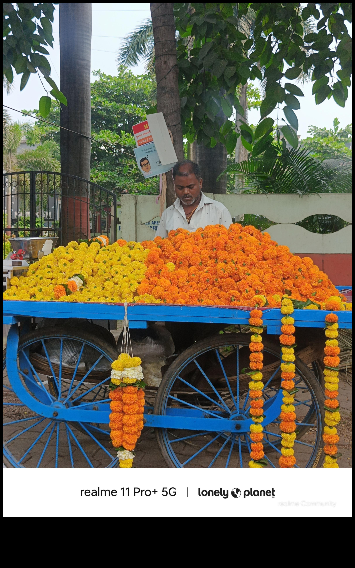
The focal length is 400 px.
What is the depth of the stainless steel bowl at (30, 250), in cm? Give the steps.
Edges: (9, 240), (57, 240)
Actual size ≈ 35.5 cm
Apparent size = 57 − 9 = 48 px
Depth = focal length × actual size ÷ apparent size = 400 × 35.5 ÷ 48 = 295.8 cm
